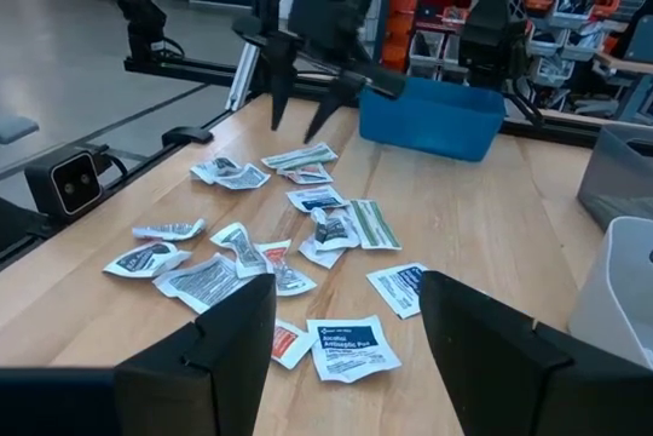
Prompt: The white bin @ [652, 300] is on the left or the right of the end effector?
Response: right

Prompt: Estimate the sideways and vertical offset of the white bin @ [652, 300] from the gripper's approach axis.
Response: 9.0 in right, then 3.7 in down

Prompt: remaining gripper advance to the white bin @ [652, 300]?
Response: 5.4 in

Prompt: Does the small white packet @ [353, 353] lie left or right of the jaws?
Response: right

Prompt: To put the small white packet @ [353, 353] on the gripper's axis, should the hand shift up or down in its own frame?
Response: down

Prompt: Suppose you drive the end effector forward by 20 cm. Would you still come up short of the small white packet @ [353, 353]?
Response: no

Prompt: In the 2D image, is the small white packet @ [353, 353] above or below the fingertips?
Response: below

